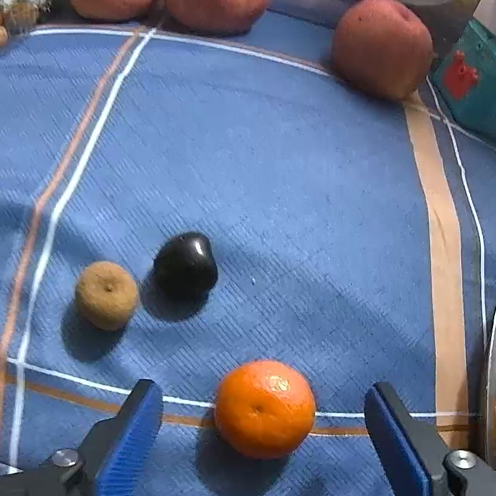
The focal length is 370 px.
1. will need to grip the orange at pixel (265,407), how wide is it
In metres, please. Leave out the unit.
0.035
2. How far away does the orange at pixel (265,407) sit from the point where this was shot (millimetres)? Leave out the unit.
117
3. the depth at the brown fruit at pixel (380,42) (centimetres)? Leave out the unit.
19.1
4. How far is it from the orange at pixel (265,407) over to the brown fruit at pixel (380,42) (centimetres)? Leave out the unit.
22.8
